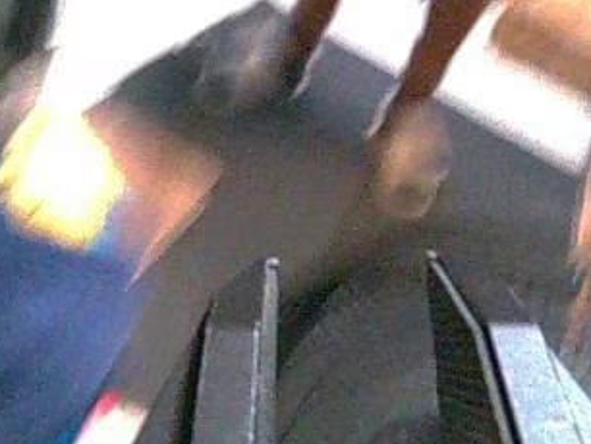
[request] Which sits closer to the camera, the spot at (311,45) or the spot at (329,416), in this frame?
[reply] Out of the spot at (311,45) and the spot at (329,416), closest to the camera is the spot at (329,416).
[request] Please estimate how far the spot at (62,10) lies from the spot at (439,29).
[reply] The spot at (439,29) lies at a distance from the spot at (62,10) of about 24.4 inches.
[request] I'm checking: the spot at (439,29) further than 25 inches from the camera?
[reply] yes
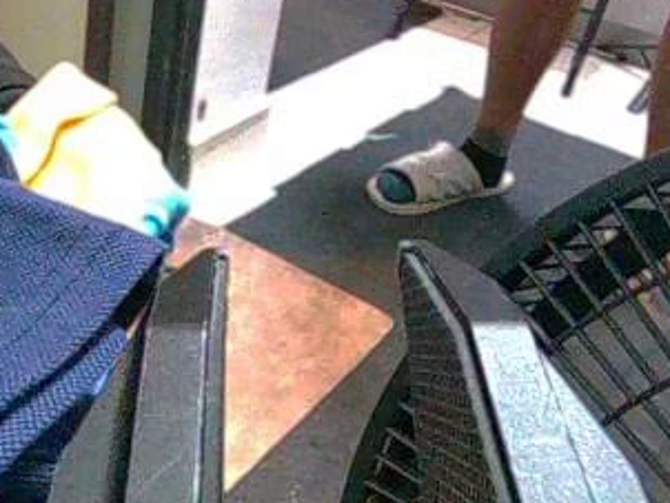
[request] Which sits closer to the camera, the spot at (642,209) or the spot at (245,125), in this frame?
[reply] Out of the spot at (642,209) and the spot at (245,125), closest to the camera is the spot at (642,209).
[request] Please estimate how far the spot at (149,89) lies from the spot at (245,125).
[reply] The spot at (245,125) lies at a distance from the spot at (149,89) of about 8.2 inches.
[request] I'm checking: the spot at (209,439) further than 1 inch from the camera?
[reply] yes
